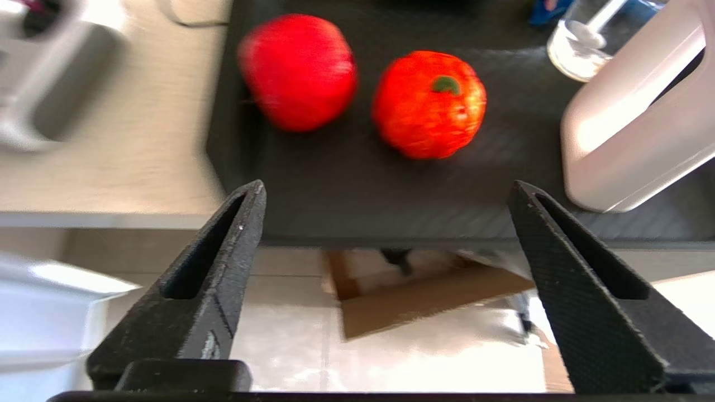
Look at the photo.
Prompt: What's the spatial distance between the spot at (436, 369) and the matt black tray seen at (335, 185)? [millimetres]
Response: 939

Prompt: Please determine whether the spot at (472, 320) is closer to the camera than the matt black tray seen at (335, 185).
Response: No

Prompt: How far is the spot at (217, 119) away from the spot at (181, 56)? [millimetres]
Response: 107

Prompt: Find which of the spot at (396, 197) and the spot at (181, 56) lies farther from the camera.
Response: spot at (181, 56)

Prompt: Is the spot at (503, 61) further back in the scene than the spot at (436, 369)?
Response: No

